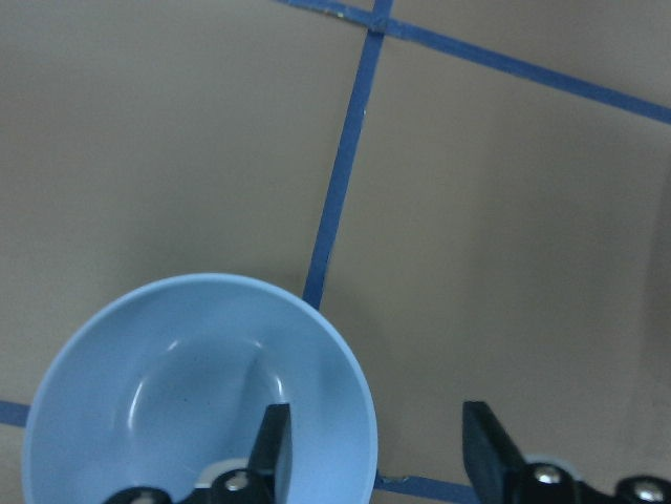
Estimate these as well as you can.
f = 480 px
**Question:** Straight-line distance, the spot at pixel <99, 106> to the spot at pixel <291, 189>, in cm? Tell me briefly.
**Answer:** About 11.7 cm apart.

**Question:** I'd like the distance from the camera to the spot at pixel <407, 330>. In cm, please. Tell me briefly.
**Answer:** Depth: 28.6 cm.

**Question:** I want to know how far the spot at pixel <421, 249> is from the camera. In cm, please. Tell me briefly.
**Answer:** Roughly 29.0 cm.

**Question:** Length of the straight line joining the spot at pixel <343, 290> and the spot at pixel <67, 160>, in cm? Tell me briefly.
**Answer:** roughly 16.9 cm

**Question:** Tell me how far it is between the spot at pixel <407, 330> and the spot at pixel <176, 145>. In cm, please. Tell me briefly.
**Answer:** Around 17.0 cm, point to point.

